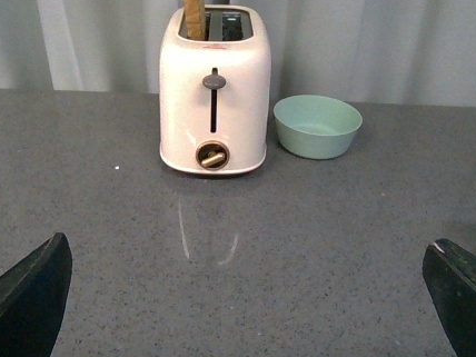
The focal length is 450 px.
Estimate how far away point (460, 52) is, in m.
0.702
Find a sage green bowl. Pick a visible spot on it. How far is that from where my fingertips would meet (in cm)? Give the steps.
Where the fingertips would meet: at (243, 252), depth ≈ 10.2 cm
Sage green bowl: at (321, 138), depth ≈ 56.5 cm
Forward = object depth − fingertip depth = 56.5 − 10.2 = 46.3 cm
Right of the fingertips ≈ 14.1 cm
Down from the fingertips ≈ -4.7 cm
Distance = √(forward² + right² + down²) = √(46.3² + 14.1² + (-4.7)²) = 48.6 cm
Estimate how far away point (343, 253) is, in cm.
44.7
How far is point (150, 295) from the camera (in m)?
0.398
